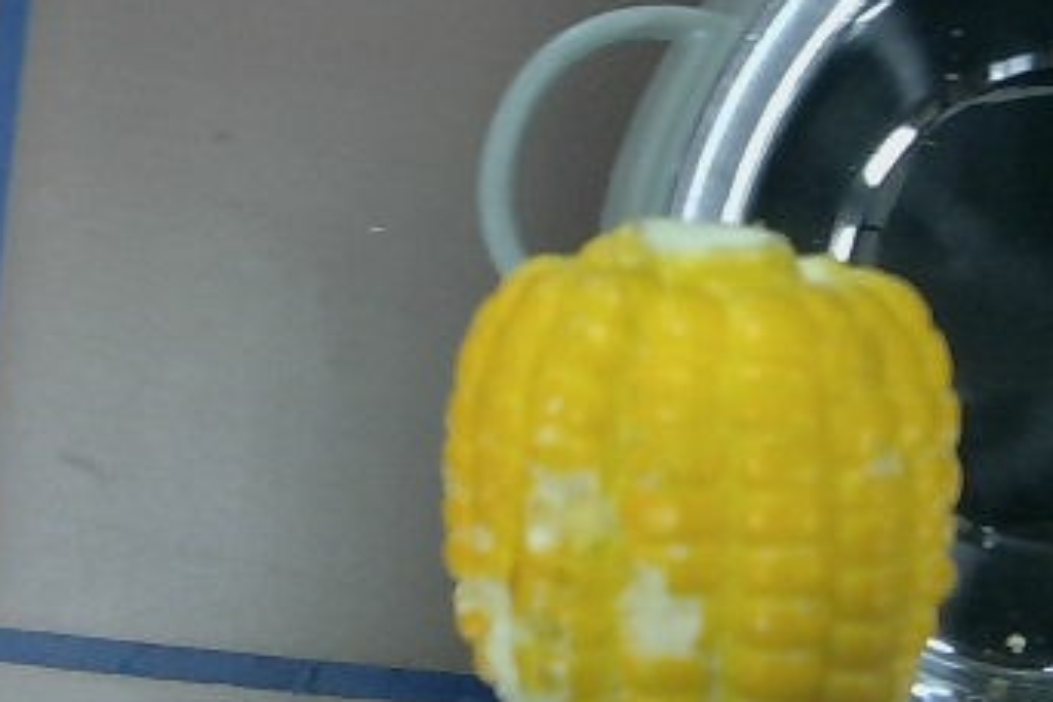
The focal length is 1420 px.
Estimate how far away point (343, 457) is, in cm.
40.2
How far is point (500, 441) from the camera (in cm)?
13.6
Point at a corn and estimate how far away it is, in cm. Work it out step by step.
Position in the image: (703, 423)
Edge pixels: (457, 611), (934, 611)
Span in pixels = 934 - 457 = 477 px
Actual span ≈ 4.6 cm
Distance = focal length × actual span / span in pixels = 1420 × 4.6 / 477 = 13.7 cm
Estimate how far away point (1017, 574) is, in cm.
37.3
